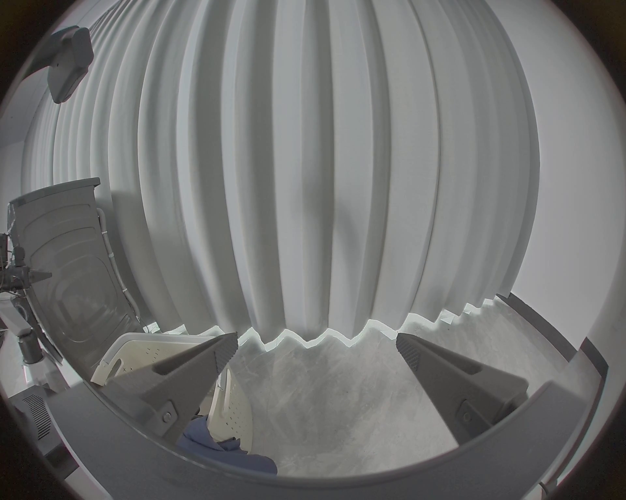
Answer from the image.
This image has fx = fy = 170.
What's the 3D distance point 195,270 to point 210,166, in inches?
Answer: 18.0 in
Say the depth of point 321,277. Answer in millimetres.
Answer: 650 mm
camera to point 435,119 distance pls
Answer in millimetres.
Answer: 413 mm
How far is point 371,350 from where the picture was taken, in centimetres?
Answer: 69.1 cm
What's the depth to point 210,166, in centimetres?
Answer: 49.4 cm
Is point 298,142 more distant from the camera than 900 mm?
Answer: no
